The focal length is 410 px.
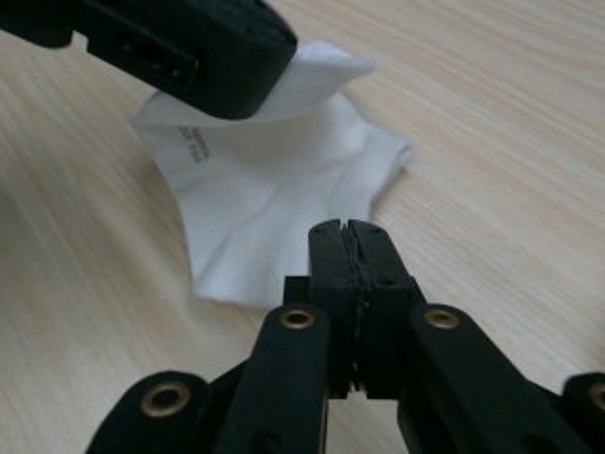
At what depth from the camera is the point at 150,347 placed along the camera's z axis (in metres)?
0.131

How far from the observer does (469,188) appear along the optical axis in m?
0.153

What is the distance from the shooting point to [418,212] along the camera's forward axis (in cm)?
14.9

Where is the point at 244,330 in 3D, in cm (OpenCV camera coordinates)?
(-1.8, 3.2, 12.7)

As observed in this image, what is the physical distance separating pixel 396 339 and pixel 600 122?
153 mm

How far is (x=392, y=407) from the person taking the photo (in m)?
0.117

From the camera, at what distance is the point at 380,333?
0.072m

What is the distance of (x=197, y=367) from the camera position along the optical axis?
0.127 meters

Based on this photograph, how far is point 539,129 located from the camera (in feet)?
0.539

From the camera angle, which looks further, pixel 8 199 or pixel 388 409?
pixel 8 199

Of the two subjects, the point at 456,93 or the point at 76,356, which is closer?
the point at 76,356

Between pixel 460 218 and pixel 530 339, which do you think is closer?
pixel 530 339

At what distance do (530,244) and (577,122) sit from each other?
0.065 metres

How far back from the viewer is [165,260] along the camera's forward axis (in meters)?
0.147

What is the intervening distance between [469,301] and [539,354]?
2.4cm

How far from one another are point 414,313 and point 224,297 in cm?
7.5

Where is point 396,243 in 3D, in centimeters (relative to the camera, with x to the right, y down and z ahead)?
(3.3, 0.6, 14.4)

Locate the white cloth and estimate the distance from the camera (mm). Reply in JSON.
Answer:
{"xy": [273, 203], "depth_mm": 147}
